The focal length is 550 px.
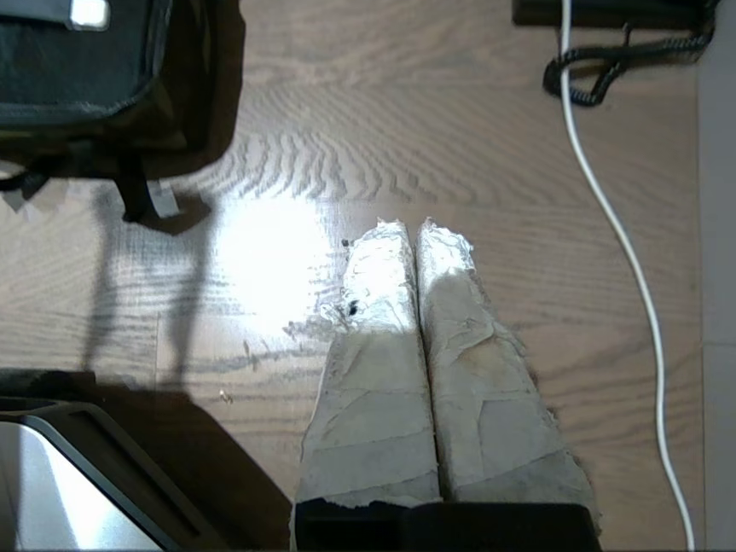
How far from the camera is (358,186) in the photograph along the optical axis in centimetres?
61.4

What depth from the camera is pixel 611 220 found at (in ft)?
1.99

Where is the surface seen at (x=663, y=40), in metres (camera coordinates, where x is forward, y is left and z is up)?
(0.595, -0.319, 0.255)

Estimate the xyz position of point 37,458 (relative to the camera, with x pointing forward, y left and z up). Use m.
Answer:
(0.345, 0.209, -0.115)

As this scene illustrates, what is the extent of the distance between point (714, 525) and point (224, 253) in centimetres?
59.9

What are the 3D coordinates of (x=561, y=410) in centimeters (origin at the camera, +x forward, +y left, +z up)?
(59.4, -20.8, -14.5)

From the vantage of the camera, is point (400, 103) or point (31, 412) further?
point (400, 103)

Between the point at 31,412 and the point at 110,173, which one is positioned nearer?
the point at 31,412

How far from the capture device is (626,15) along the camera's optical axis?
1.935ft

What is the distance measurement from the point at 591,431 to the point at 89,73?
599 millimetres

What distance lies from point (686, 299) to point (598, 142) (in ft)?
0.64

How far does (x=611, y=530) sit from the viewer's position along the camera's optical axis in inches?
23.37

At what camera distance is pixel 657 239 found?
606mm

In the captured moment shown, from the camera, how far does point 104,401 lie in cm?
59.8

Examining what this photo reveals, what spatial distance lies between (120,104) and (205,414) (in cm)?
32.5

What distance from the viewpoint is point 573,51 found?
0.57 meters

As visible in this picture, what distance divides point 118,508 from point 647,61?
0.67m

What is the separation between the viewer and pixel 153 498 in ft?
1.26

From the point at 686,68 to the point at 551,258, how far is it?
0.27m

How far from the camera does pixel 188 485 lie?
0.59 meters

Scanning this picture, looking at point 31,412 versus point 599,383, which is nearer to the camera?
point 31,412
